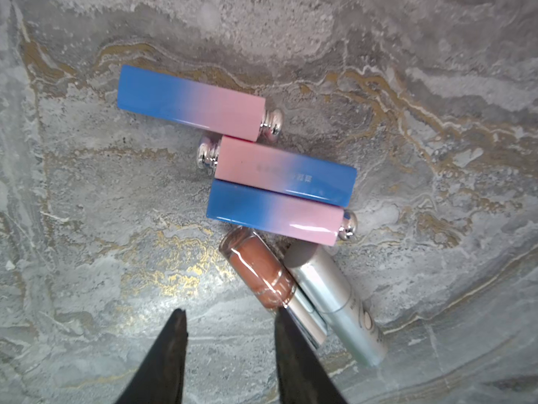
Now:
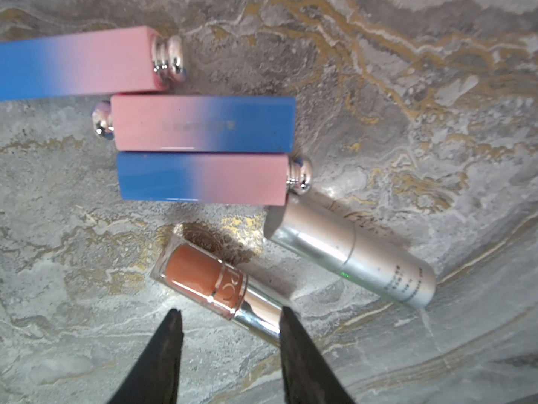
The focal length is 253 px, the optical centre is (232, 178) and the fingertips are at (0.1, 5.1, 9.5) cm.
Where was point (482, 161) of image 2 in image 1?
[482, 211]
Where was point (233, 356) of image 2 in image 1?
[264, 366]
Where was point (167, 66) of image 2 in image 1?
[269, 127]
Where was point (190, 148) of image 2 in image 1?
[274, 189]
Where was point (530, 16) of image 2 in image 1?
[518, 114]
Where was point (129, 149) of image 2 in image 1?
[225, 179]
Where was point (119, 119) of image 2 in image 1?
[224, 156]
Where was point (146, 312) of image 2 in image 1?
[193, 315]
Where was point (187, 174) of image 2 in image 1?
[266, 207]
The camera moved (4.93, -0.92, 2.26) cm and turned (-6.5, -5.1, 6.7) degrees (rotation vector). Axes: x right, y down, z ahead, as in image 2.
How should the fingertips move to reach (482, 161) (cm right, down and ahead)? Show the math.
In image 1: (482, 211)
Lens distortion: small
With the camera's turn undone = (482, 211) rotated by (6.5, 5.1, -6.7) degrees = (531, 150)
Parallax in x = 531 − 482 = 49 px
Pixels from centre = 531 − 232 = 299 px
Depth = (focal length × move right − pixels from centre × move ahead) ÷ parallax = (253 × 4.93 − 299 × 2.26) ÷ 49 = (1247.29 − 675.74) ÷ 49 = 571.55 ÷ 49 = 11.7 cm
Right of the camera = (x − centre x) × depth ÷ focal length = (482 − 232) × 11.7 ÷ 253 = 11.6 cm
Down from the camera = (y − centre y) × depth ÷ focal length = (161 − 178) × 11.7 ÷ 253 = -0.8 cm
Offset = (right, down, depth) − fingertips = (11.6, -0.8, 11.7) − (0.1, 5.1, 9.5) = (11.5, -5.9, 2.2) cm
Would the fingertips close on that exact spot? no
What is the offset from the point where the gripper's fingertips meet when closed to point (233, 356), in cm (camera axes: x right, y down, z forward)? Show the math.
In image 1: (264, 366)
Lens distortion: small
With the camera's turn undone = (264, 366) rotated by (6.5, 5.1, -6.7) degrees = (303, 322)
Parallax in x = 303 − 233 = 70 px
Pixels from centre = 303 − 232 = 71 px
Depth = (focal length × move right − pixels from centre × move ahead) ÷ parallax = (253 × 4.93 − 71 × 2.26) ÷ 70 = (1247.29 − 160.46) ÷ 70 = 1086.83 ÷ 70 = 15.5 cm
Right of the camera ≈ 0.1 cm
Down from the camera ≈ 10.1 cm
Offset = (right, down, depth) − fingertips = (0.1, 10.1, 15.5) − (0.1, 5.1, 9.5) = (0.0, 5.0, 6.0) cm
Would the fingertips close on that exact spot? no
